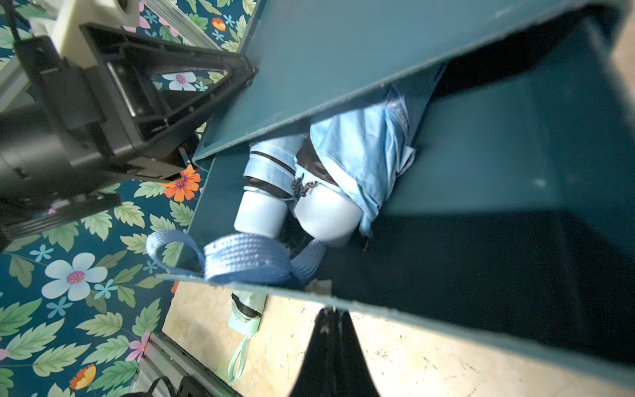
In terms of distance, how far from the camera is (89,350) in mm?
470

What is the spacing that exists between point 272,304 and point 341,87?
1.133 feet

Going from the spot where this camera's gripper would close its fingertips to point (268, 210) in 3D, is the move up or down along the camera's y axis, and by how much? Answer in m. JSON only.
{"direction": "up", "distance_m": 0.042}

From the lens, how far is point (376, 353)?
24.3cm

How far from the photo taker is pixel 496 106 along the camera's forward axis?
0.115 meters

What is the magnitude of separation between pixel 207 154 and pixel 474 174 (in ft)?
0.492

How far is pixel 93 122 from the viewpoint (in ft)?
0.346

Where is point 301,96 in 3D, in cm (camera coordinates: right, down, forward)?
(-1.1, -4.1, 10.1)

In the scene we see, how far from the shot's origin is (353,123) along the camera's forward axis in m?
0.107

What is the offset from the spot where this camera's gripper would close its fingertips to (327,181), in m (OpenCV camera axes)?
(0.000, -0.057, 0.019)

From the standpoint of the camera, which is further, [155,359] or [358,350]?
[155,359]

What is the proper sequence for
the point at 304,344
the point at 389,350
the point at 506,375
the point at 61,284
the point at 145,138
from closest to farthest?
1. the point at 145,138
2. the point at 506,375
3. the point at 389,350
4. the point at 304,344
5. the point at 61,284

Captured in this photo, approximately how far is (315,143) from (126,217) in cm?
64.3

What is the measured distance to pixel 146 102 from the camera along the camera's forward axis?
0.380ft

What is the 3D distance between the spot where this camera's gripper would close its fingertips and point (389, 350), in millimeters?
189

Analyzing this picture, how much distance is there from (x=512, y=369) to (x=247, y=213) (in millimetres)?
240

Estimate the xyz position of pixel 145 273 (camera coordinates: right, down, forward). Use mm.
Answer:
(-450, 185, 554)

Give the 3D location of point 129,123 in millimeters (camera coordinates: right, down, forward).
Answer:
(-96, -32, 109)

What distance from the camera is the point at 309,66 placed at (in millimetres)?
106

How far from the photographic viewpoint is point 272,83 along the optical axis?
123 millimetres

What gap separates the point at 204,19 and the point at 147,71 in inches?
26.04

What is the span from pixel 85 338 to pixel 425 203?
715mm

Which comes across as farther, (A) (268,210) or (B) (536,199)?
(A) (268,210)

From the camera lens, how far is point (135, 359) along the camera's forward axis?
52.1 cm

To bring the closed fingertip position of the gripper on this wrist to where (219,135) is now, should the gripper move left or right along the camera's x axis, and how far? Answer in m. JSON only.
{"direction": "left", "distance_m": 0.069}

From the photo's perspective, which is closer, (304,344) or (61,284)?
(304,344)

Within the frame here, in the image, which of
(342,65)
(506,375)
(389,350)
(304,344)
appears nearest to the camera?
(342,65)
